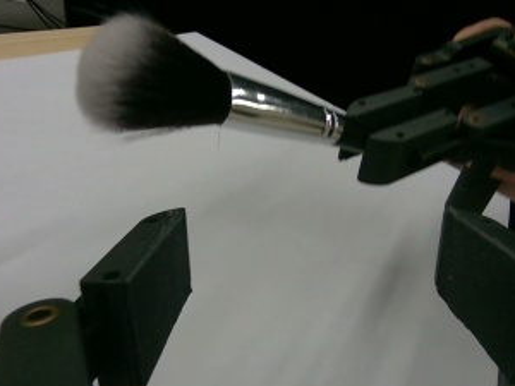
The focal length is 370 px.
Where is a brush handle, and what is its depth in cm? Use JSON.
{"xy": [268, 107], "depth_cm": 11.3}
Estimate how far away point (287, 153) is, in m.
0.391
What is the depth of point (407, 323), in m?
0.269
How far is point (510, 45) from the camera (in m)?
0.181
